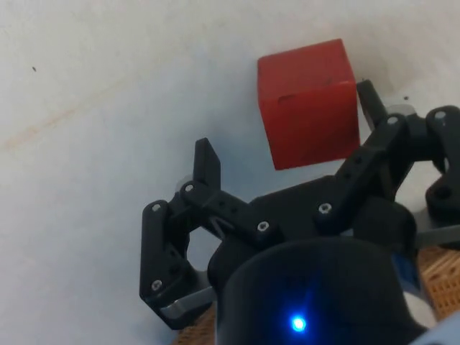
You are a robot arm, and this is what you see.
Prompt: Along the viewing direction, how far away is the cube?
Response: around 0.217 m

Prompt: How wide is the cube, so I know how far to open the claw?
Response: around 0.047 m

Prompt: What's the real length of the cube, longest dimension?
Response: around 0.066 m

